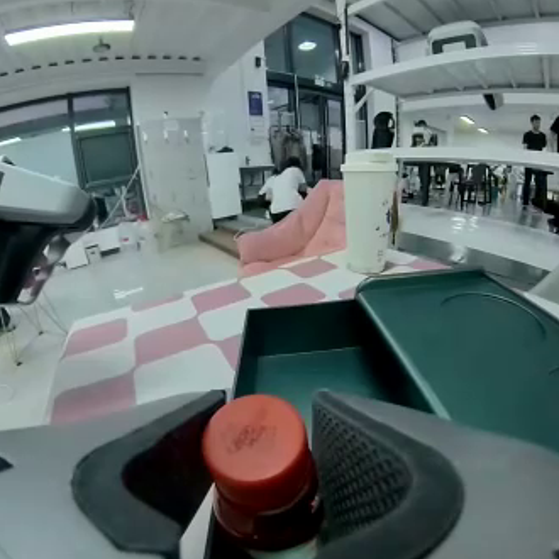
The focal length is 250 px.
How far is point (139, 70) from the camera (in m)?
2.993
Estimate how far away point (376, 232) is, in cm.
38.3
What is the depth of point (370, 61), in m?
4.666
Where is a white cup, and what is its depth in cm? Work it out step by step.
Position in the image: (370, 212)
Edges: (346, 210), (390, 210)
Size in pixels = 390 - 346 = 44 px
Real size ≈ 6.9 cm
Distance from the camera = focal length · real size / size in pixels = 250 · 6.9 / 44 = 39.2 cm
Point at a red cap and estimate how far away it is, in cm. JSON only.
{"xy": [258, 441], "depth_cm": 8.1}
